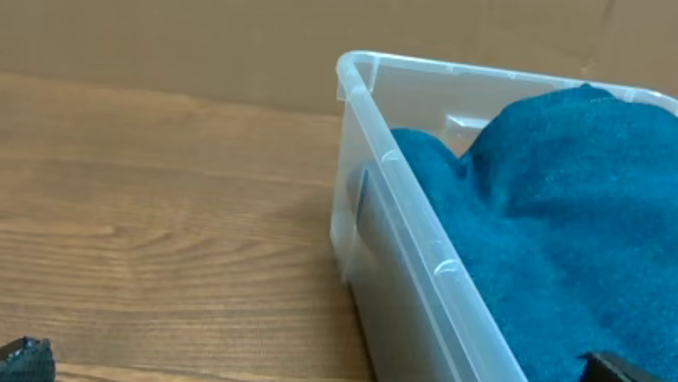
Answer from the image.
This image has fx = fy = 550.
Please verify whether the lens is less than 0.2m from the spot at (433, 187). (Y/N)
N

If I'm looking through this camera, how far away is the spot at (160, 313)?
The spot at (160, 313) is at a depth of 0.324m.

i need the depth for the spot at (650, 159)
From the lens, the spot at (650, 159) is about 0.318m away.

